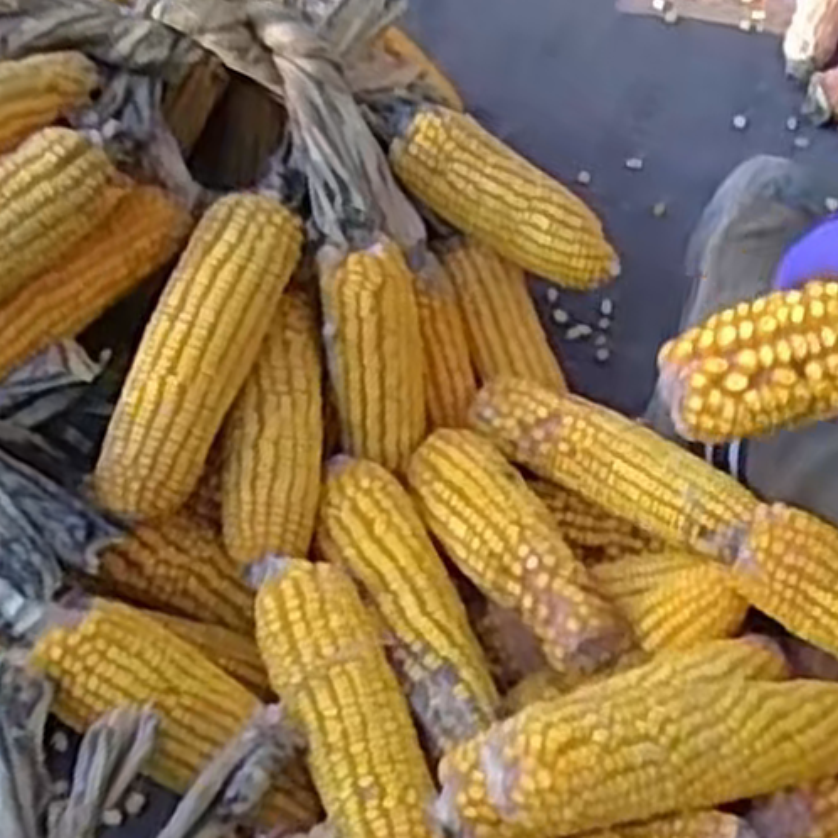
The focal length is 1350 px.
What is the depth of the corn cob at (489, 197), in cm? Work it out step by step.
Endpoints: (401, 126), (610, 281)
Physical size ~ 16.2 cm
Size in pixels = sqrt((610 - 401)**2 + (281 - 126)**2) = 260 px
Distance from the camera = focal length * physical size / size in pixels = 1350 * 16.2 / 260 = 84.1 cm
